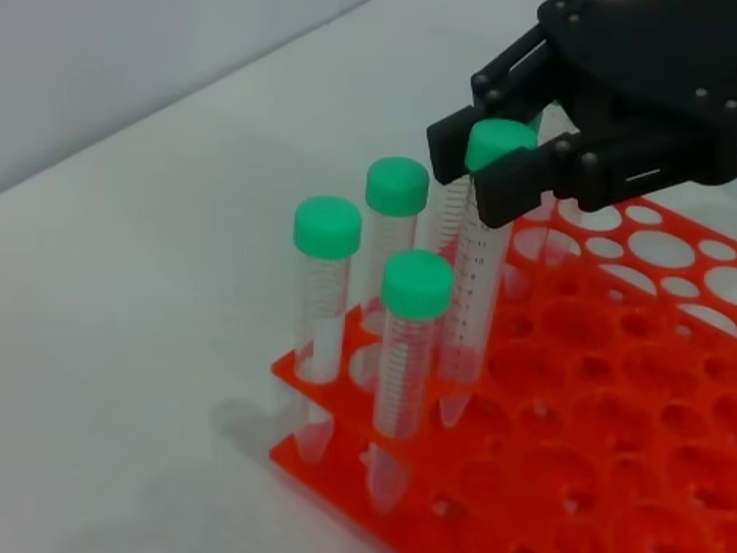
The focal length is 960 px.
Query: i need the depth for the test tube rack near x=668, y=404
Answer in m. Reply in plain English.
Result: The camera is separated from the test tube rack near x=668, y=404 by 0.355 meters.
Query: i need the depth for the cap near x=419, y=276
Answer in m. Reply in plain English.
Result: The camera is separated from the cap near x=419, y=276 by 0.272 meters.
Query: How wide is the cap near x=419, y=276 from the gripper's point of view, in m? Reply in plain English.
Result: The span of the cap near x=419, y=276 from edge to edge is 0.020 meters.
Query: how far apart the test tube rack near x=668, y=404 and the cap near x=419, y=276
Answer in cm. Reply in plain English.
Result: Between the test tube rack near x=668, y=404 and the cap near x=419, y=276, the distance is 13.2 centimeters.
